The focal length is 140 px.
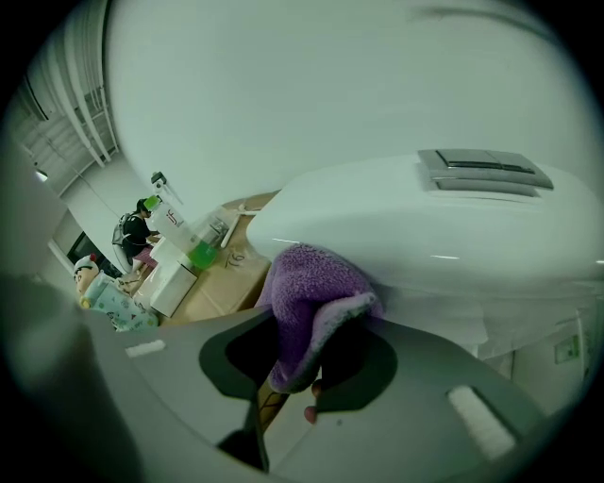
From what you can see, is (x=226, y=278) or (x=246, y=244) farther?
(x=246, y=244)

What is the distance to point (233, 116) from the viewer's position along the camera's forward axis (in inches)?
11.21

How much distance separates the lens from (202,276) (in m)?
0.268

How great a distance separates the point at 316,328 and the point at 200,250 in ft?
1.014

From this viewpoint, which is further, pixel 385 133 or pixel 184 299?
pixel 184 299

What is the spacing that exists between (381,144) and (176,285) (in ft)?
1.607

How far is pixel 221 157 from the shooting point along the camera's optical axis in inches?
16.47

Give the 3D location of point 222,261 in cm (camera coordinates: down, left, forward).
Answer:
(5.2, 16.6, 27.4)

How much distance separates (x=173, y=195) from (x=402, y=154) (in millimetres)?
1655

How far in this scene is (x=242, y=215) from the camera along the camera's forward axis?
411 mm

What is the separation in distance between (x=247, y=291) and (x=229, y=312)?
1.41 inches

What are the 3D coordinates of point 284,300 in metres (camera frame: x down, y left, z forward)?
(0.037, 0.010, 0.079)

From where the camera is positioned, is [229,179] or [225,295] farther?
[229,179]

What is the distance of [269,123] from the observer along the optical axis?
269 mm

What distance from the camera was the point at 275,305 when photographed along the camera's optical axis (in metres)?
0.082

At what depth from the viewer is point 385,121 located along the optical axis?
0.586 feet

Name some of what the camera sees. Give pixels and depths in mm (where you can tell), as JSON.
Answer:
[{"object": "flush plate", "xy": [481, 168]}, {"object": "white tank", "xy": [415, 236]}, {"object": "purple cloth", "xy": [307, 292], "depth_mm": 80}]

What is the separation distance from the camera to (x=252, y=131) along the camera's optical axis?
11.92 inches
